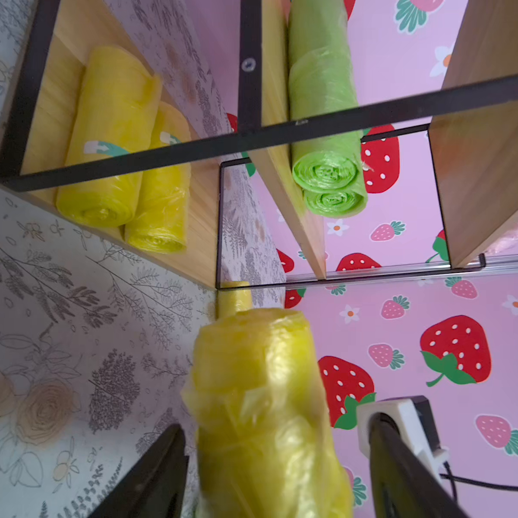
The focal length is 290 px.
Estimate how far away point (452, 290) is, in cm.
84.5
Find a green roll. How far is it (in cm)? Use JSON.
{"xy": [328, 177], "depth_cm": 20.8}
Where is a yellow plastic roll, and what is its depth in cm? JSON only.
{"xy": [271, 470], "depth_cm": 8.3}
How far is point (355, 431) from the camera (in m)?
0.703
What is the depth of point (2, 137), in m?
0.185
